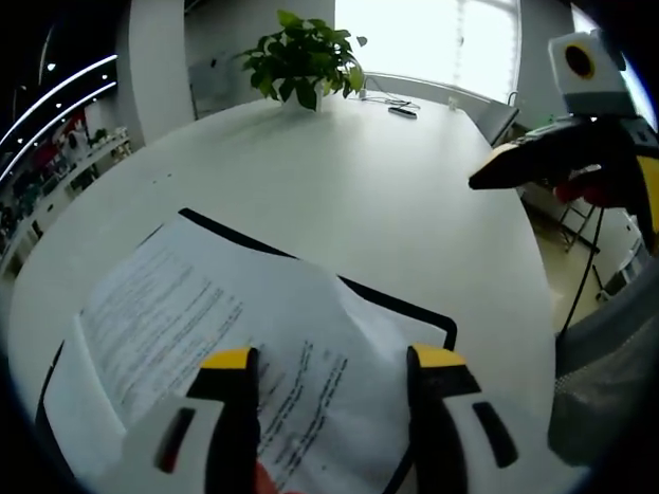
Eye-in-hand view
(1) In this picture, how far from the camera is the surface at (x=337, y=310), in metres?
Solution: Roughly 0.137 m.
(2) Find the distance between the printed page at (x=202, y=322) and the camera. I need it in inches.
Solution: Roughly 5.1 in.
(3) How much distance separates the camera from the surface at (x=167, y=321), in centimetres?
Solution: Roughly 12.8 cm.
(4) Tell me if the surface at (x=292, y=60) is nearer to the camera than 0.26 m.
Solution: No.
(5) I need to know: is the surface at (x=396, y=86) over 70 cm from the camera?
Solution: Yes.
